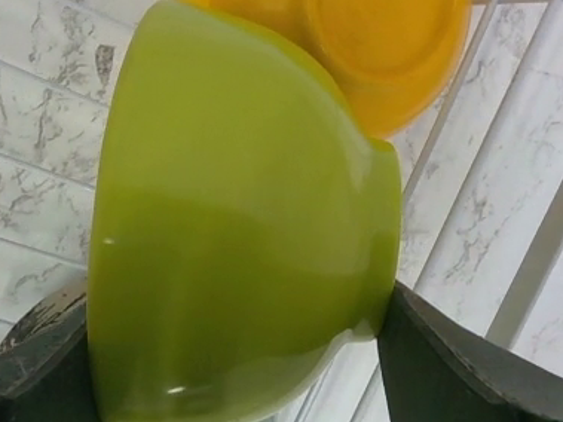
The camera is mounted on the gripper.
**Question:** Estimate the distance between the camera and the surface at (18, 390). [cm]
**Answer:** 8.0 cm

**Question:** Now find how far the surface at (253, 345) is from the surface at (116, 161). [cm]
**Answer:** 4.4 cm

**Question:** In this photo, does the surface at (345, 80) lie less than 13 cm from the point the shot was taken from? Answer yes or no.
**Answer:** no

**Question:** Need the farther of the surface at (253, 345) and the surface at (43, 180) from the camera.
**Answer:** the surface at (43, 180)

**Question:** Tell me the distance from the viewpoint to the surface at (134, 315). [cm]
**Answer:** 10.5 cm

